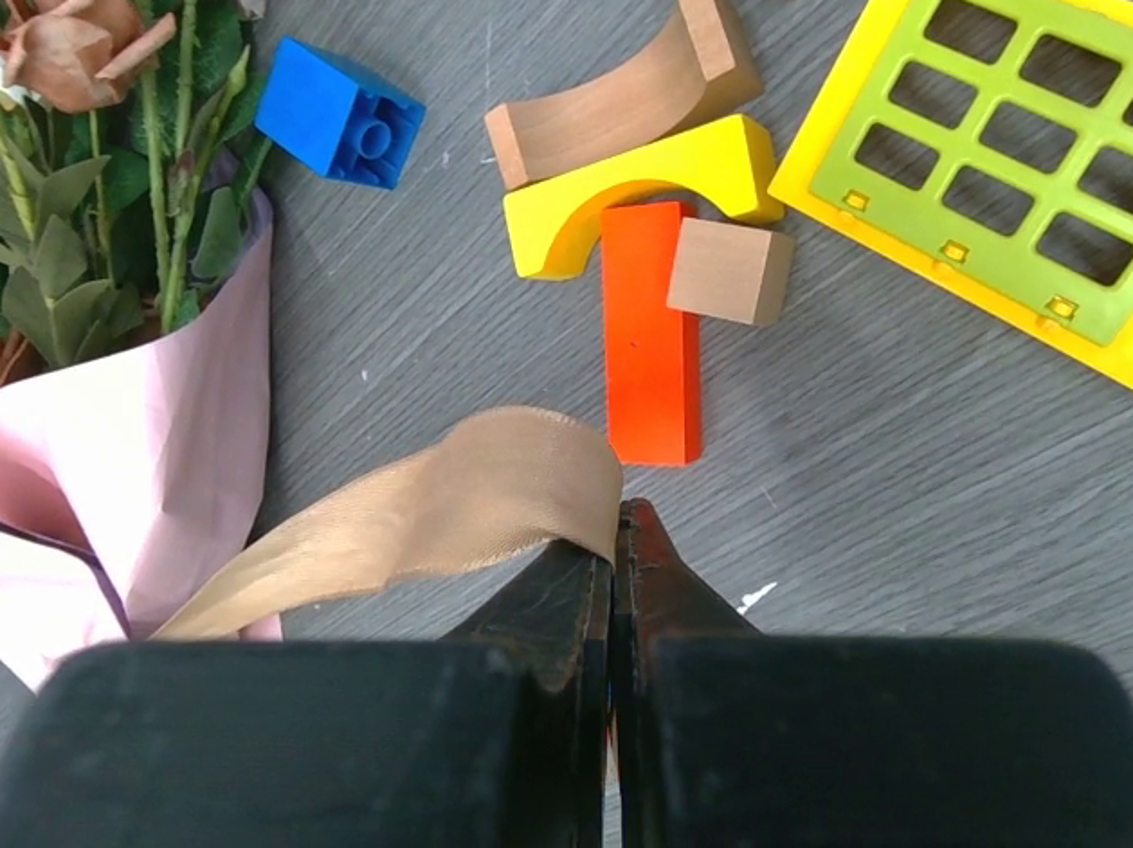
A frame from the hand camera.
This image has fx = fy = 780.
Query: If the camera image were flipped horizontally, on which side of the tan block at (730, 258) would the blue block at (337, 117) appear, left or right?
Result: Right.
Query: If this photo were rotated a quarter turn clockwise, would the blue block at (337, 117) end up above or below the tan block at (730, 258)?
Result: Above.
